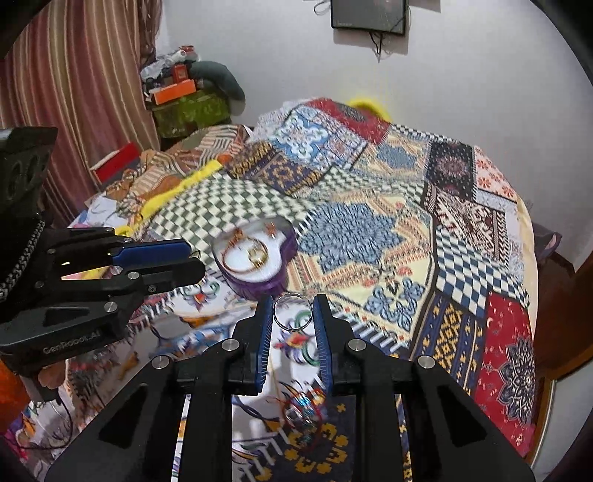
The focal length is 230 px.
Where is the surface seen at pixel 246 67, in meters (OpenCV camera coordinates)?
(-0.300, -1.247, 1.231)

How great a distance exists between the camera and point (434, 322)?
0.184 m

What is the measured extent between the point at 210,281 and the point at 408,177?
43.2cm

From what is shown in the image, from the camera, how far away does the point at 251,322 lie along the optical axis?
96mm

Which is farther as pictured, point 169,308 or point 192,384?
point 169,308

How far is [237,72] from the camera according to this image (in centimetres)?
128.8

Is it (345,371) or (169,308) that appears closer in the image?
(345,371)

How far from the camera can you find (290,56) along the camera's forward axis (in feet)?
3.504

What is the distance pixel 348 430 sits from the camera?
0.117 m

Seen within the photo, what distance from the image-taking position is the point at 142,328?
21.0cm

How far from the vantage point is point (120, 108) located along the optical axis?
1126 millimetres

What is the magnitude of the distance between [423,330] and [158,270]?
224 millimetres

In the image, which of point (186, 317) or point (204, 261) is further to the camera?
point (204, 261)

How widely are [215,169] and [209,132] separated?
2.051 ft

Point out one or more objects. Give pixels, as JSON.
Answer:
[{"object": "silver ring", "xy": [292, 310]}]

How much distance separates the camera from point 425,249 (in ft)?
0.765

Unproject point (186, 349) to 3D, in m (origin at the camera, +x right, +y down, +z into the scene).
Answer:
(-0.091, 0.093, 0.173)

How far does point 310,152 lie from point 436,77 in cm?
101.8
